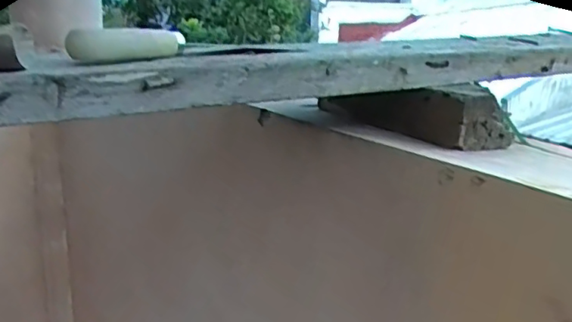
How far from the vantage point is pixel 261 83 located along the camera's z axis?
419 mm

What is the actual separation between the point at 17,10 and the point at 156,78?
1449 mm

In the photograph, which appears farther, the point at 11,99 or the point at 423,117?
the point at 423,117

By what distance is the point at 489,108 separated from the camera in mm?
476

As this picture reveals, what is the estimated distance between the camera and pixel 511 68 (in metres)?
0.555

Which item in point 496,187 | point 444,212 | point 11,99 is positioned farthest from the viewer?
point 444,212

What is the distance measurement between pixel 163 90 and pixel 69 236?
60.58 inches

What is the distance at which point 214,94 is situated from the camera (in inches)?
15.73

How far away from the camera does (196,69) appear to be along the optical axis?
1.298 feet

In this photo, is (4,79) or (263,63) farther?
(263,63)

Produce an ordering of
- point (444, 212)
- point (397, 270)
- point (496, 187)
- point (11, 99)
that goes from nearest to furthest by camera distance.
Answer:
point (11, 99)
point (496, 187)
point (444, 212)
point (397, 270)

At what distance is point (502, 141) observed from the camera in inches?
19.20

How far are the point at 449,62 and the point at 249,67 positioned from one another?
18.9 cm

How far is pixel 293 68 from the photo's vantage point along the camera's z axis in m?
0.434

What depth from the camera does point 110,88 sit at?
1.207 feet

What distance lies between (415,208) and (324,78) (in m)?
0.127

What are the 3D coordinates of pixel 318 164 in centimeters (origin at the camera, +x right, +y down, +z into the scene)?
(3.2, 0.3, 57.4)

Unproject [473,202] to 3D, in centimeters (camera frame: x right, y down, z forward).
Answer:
(13.2, 2.9, 41.7)

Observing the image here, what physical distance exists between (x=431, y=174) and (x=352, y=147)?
9.4 cm

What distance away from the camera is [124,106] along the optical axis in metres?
0.373

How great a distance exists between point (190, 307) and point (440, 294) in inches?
30.31

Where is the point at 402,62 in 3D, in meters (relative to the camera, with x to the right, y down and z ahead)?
(0.095, -0.081, 0.484)

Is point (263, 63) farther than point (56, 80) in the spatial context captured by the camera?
Yes
